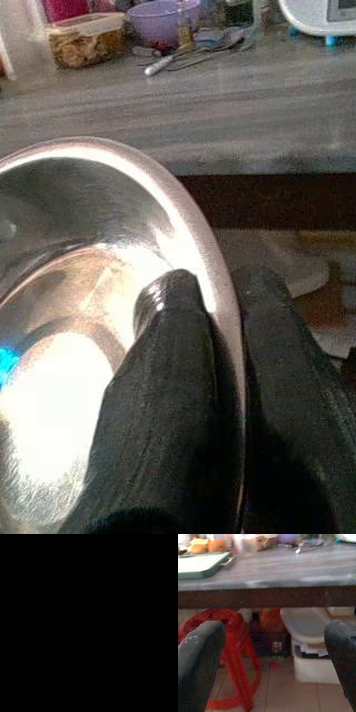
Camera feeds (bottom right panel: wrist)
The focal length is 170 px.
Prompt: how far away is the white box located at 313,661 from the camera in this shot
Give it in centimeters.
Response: About 87.9 cm.

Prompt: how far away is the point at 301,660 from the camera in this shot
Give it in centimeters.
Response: About 88.6 cm.

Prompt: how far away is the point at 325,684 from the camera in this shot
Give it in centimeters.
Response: About 98.2 cm.

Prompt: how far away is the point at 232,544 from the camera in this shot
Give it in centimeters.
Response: About 76.9 cm.

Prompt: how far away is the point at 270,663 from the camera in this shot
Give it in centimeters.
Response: About 112.2 cm.

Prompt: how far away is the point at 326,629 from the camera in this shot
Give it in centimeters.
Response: About 10.1 cm.

